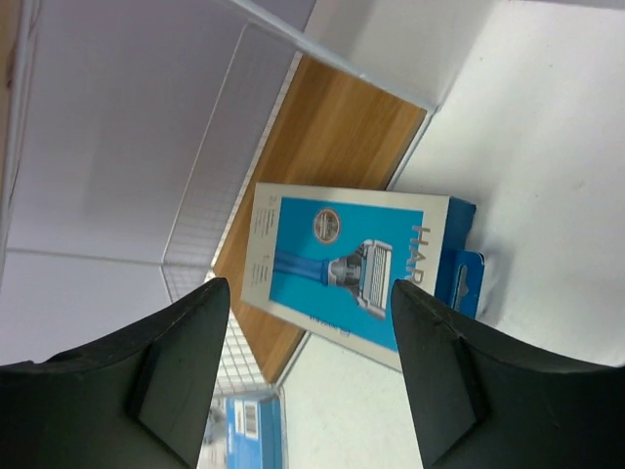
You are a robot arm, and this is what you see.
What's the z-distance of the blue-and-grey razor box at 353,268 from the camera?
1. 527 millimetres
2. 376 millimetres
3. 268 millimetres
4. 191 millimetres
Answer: 3
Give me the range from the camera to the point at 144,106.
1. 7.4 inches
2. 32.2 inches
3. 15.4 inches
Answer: 3
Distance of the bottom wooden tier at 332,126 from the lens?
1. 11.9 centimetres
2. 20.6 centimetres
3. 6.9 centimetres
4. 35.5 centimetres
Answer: 4
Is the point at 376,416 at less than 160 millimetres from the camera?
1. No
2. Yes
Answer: 1
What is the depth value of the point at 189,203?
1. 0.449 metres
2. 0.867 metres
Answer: 1
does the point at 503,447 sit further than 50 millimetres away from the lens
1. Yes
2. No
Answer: 1
